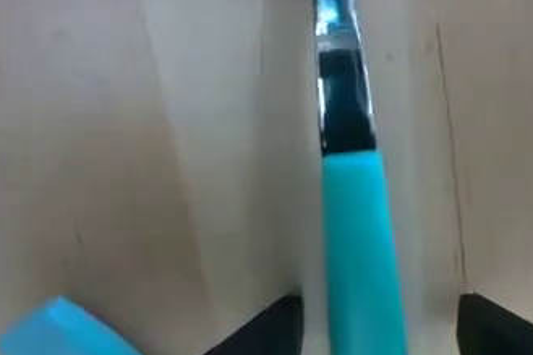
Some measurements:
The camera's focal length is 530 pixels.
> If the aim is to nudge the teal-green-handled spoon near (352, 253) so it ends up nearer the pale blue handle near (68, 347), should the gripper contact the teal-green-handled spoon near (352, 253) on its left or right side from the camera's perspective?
Right.
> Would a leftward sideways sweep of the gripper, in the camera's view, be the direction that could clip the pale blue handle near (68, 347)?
Yes.
